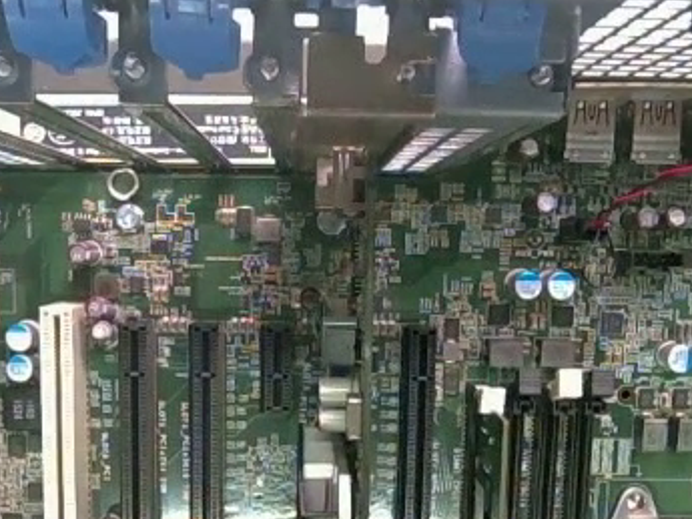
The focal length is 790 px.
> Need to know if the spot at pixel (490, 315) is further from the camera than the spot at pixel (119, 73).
yep
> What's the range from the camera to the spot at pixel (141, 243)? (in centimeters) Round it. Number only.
23
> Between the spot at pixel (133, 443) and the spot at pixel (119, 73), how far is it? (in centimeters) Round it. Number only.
14
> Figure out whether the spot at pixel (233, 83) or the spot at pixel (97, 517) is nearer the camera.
spot at pixel (233, 83)
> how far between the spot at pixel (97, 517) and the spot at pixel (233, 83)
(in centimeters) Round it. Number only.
16
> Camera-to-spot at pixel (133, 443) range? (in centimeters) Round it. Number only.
23
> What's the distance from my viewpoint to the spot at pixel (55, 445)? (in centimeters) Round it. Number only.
22
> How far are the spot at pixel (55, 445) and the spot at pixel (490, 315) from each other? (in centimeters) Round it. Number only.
13
